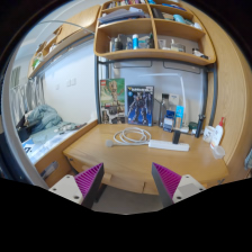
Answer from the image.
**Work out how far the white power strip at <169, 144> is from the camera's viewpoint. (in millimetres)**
466 mm.

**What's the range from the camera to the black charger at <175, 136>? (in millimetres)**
Somewhere near 447 mm.

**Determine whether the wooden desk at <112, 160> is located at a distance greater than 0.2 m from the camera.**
yep

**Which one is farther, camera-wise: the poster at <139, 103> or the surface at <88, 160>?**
My answer is the poster at <139, 103>.

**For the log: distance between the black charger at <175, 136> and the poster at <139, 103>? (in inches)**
About 13.7 in.

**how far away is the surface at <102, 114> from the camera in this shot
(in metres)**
About 0.778 m.

